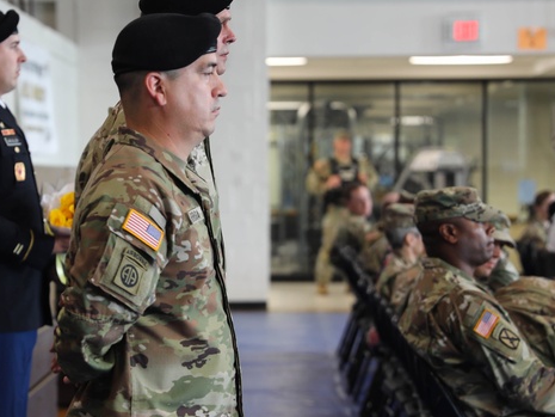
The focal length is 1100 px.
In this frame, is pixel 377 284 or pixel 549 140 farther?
pixel 549 140

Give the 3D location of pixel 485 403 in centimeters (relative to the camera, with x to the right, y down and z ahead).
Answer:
(66, 63, 365)

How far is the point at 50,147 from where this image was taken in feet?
35.0

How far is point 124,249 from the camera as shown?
6.53 ft

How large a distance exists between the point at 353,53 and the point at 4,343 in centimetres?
906

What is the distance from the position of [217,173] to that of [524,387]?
8360 mm

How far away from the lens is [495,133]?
14630mm

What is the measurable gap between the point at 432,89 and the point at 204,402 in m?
12.8

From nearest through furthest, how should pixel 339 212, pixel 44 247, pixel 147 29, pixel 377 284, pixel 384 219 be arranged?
1. pixel 147 29
2. pixel 44 247
3. pixel 377 284
4. pixel 384 219
5. pixel 339 212

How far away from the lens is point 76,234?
6.94 ft

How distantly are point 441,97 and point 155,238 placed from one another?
1287cm

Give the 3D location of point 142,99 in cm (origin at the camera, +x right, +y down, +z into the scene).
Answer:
(-27, -21, 216)

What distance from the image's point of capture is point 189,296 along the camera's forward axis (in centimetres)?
211

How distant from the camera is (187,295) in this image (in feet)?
6.93

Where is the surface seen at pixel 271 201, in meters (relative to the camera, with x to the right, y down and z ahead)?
(-0.08, -0.10, 14.77)

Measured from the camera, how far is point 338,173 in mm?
14542

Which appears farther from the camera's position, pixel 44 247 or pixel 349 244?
pixel 349 244

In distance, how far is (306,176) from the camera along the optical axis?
14.6 metres

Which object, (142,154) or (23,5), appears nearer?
(142,154)

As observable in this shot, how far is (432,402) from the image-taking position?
3858 mm

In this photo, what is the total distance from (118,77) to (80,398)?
0.64 m

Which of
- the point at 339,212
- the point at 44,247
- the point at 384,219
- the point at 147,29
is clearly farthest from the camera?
the point at 339,212

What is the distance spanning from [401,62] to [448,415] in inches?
384
